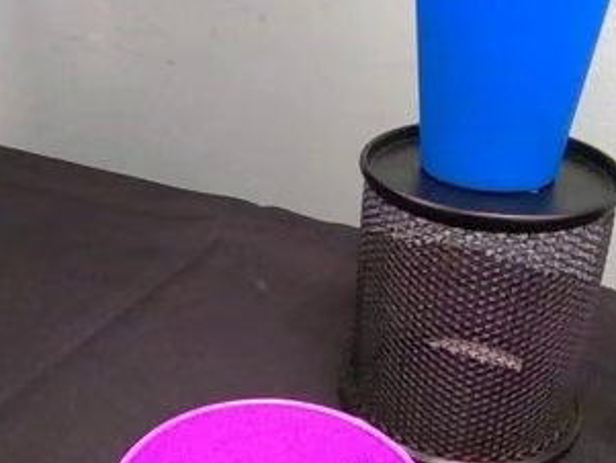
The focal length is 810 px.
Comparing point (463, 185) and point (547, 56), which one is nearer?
point (547, 56)

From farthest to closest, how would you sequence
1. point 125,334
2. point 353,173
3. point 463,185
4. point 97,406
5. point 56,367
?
point 353,173, point 125,334, point 56,367, point 97,406, point 463,185

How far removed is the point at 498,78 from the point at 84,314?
216 mm

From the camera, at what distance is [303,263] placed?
0.41 metres

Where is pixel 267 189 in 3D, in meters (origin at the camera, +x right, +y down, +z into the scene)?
(-0.043, -0.043, 0.831)

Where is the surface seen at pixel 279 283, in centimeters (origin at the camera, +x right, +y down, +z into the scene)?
(-1.5, 2.6, 39.8)

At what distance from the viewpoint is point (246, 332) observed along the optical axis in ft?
1.18

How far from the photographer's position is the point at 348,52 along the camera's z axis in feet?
2.41

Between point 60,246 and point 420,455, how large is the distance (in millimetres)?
230

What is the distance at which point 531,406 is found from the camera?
0.909 ft

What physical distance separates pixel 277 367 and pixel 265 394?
0.73 inches

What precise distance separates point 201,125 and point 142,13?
12.9 centimetres

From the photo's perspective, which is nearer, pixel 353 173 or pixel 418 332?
pixel 418 332

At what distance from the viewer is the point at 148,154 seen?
0.88 m

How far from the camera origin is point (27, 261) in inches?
16.01

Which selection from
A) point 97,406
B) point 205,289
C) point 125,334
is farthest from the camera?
point 205,289

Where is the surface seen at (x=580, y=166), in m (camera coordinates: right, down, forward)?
(0.091, -0.022, 0.286)

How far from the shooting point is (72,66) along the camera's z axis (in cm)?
87.2

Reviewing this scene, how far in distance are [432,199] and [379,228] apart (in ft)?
0.07

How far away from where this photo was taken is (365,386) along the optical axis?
298 mm

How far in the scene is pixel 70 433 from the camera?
11.40 inches

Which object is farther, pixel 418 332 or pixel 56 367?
pixel 56 367

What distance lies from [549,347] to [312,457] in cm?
13.1
